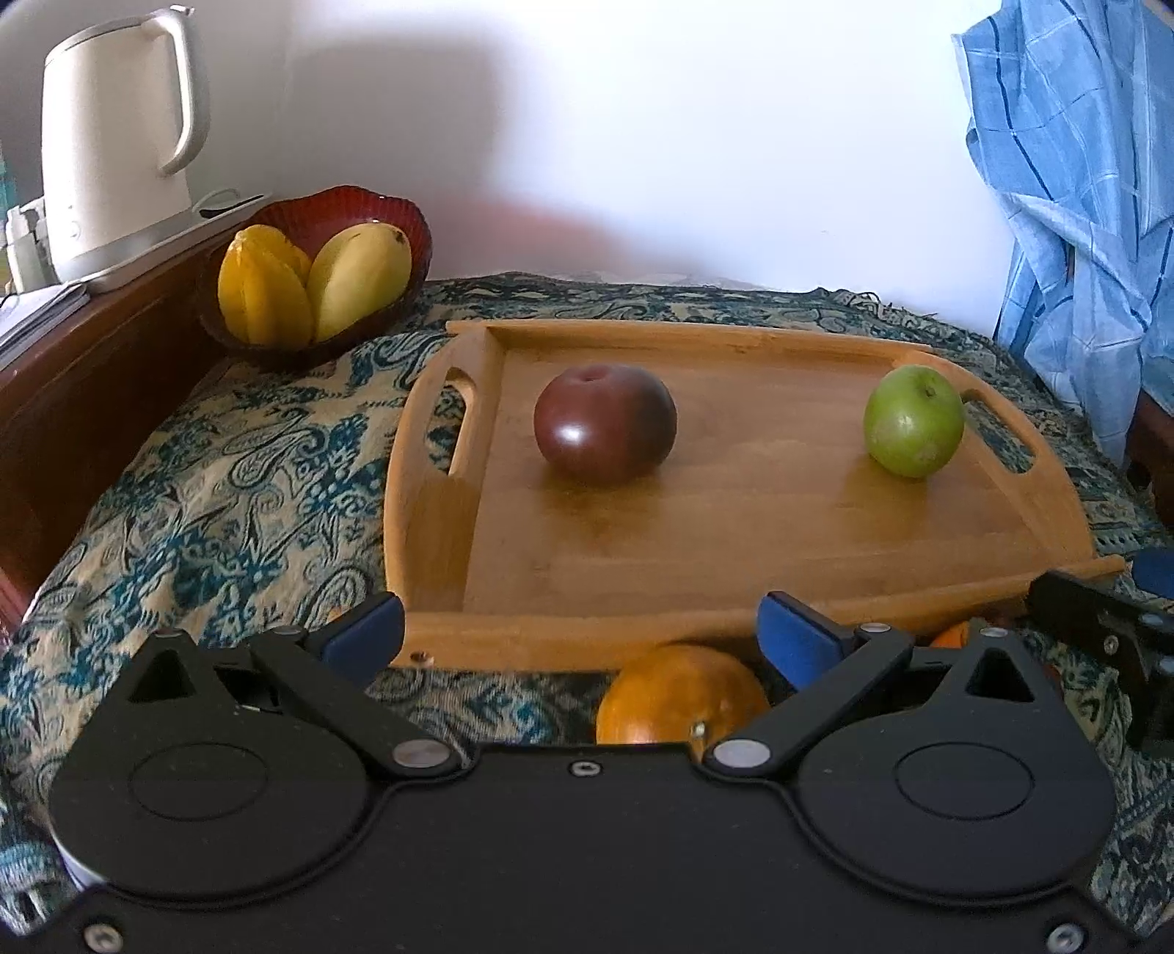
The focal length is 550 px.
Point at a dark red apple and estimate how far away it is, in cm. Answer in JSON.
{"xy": [605, 422], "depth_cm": 23.5}
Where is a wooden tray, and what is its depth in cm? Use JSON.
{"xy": [511, 568], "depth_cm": 21.6}
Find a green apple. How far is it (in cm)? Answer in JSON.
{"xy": [915, 419], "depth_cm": 23.8}
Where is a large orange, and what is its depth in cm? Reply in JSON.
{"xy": [679, 693], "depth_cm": 13.9}
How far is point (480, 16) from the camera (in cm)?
44.9
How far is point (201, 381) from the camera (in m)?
0.400
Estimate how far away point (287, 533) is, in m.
0.237
